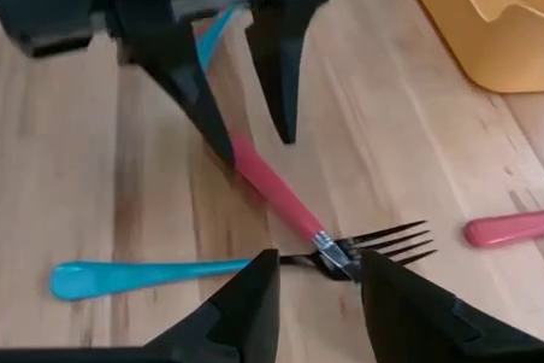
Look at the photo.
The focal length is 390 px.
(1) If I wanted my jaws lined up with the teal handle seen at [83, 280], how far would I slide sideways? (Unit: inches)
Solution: Roughly 4.5 inches to the left.
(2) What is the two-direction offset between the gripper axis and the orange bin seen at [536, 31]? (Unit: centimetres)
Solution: It's 16.6 centimetres to the right and 6.8 centimetres up in the gripper's frame.
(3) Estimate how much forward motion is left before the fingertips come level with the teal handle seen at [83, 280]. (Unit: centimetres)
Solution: 7.4 centimetres ahead.
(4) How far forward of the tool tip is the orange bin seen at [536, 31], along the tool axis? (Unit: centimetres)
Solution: 20.4 centimetres ahead.
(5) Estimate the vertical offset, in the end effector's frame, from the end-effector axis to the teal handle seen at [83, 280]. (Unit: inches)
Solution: Go 2.1 inches down.
